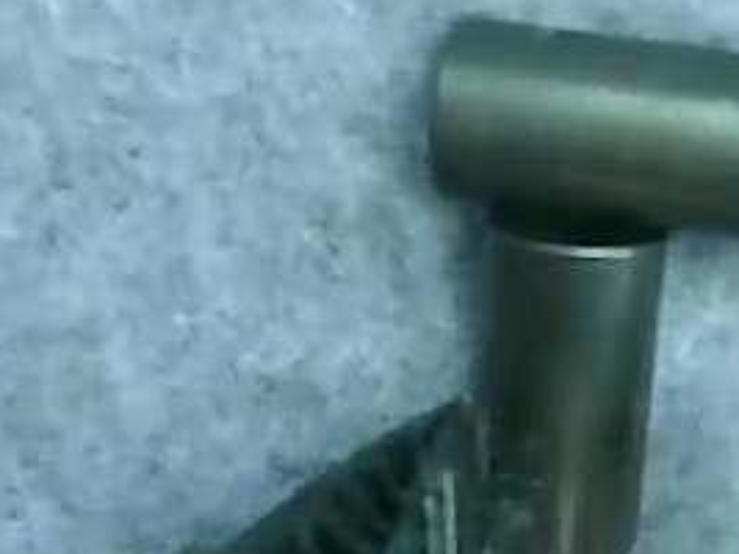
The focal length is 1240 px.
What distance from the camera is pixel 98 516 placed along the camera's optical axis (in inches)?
5.88

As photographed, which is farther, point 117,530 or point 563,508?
point 117,530

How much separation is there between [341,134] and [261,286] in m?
0.02

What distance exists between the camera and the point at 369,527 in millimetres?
109

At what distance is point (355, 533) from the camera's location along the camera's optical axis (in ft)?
0.35

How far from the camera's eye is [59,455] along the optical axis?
148mm

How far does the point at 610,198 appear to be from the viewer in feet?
0.37

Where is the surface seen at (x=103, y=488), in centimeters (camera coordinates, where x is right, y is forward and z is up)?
(-2.9, 14.8, -2.3)

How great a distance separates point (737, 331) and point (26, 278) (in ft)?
0.25

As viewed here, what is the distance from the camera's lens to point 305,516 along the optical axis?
109 mm

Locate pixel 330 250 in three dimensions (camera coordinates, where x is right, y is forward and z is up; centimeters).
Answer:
(-0.4, 13.4, 0.3)

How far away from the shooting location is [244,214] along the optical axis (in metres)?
0.14

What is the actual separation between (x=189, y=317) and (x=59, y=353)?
0.050 feet

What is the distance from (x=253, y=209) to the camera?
13.5 cm

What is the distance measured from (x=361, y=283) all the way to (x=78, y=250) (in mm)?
30

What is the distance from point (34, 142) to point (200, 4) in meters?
0.02

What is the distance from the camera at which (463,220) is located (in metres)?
0.13

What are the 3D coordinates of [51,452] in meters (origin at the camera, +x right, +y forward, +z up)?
(-0.035, 0.148, -0.019)
